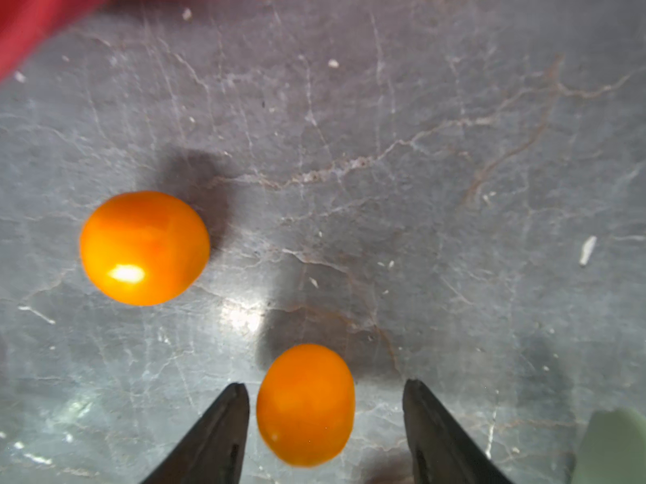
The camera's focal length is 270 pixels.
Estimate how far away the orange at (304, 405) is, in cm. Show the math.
Physical size: about 3.1 cm
Edge pixels: (256, 405), (354, 405)
Size in the image = 354 - 256 = 98 px
Depth = focal length * physical size / size in the image = 270 * 3.1 / 98 = 8.5 cm
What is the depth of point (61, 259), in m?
0.10
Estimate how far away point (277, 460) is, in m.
0.12
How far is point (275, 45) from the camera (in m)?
0.08
